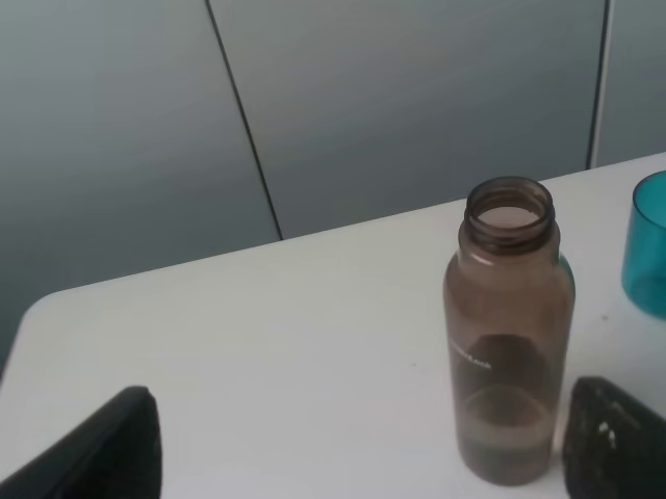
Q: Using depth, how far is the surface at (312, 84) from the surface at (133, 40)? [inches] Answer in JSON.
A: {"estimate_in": 7.3}
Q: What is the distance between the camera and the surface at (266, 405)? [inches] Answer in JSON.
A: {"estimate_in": 18.9}
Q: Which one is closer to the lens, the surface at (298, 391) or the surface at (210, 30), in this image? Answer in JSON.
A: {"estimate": "surface at (298, 391)"}
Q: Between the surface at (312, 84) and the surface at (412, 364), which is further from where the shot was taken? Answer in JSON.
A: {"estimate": "surface at (312, 84)"}
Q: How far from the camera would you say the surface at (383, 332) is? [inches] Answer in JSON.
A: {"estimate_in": 20.2}
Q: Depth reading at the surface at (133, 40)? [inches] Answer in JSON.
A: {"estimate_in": 24.5}
